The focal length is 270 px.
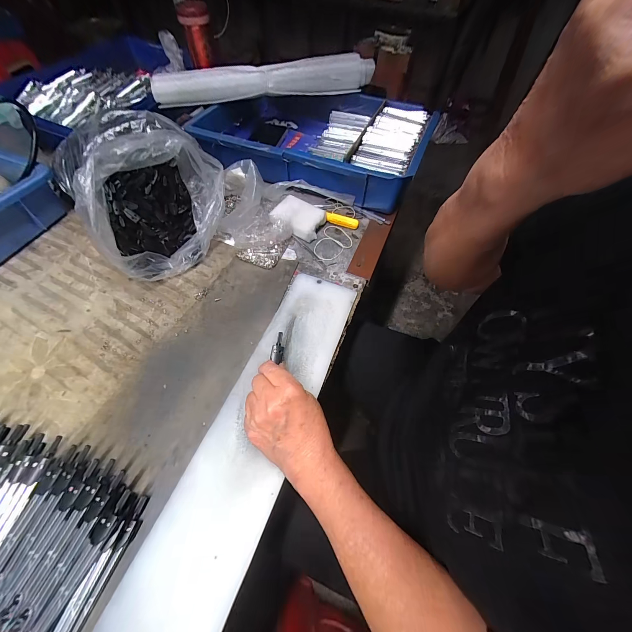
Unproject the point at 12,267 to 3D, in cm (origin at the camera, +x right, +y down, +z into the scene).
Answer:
(-44.6, -7.1, 39.9)

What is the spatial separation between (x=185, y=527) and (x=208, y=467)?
1.92 inches

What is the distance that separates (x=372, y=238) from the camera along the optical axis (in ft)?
1.503

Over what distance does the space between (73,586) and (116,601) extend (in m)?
0.035

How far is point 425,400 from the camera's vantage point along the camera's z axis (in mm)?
292

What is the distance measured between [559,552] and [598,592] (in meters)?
0.016

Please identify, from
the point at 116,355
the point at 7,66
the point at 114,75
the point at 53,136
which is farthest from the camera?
the point at 7,66

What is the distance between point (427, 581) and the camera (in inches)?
8.04

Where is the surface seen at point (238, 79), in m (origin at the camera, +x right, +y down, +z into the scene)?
(-0.141, -0.430, 0.496)

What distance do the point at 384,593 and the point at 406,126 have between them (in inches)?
25.65

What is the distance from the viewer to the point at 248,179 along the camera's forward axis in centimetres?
44.1

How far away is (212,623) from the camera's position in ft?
0.692

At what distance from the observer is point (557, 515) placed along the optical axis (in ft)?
0.464

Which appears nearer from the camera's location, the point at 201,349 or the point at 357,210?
the point at 201,349

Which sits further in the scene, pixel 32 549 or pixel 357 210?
pixel 357 210

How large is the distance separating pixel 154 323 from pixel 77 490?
0.191m

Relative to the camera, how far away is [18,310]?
36.3 cm

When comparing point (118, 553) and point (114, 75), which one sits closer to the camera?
point (118, 553)

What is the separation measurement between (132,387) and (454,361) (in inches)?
14.09

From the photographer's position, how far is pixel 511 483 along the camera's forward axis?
0.170 metres

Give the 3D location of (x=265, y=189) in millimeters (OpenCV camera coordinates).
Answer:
(-87, -218, 467)

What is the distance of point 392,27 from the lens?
3.740 ft

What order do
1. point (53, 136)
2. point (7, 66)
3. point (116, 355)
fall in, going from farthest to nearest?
point (7, 66), point (53, 136), point (116, 355)
